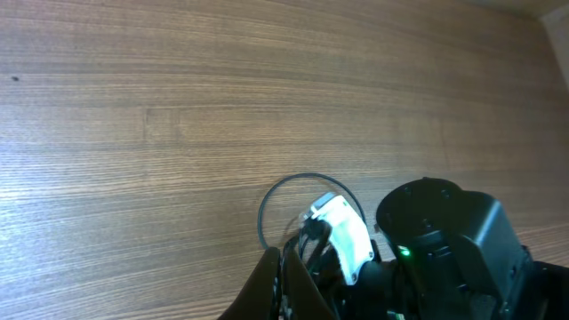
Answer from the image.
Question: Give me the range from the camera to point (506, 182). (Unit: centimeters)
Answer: 54.3

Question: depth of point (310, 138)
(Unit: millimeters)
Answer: 413

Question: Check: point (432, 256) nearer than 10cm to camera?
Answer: No.

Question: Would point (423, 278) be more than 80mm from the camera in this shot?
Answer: Yes.

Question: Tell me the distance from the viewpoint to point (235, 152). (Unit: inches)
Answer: 14.5

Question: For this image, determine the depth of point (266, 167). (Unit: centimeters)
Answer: 37.9

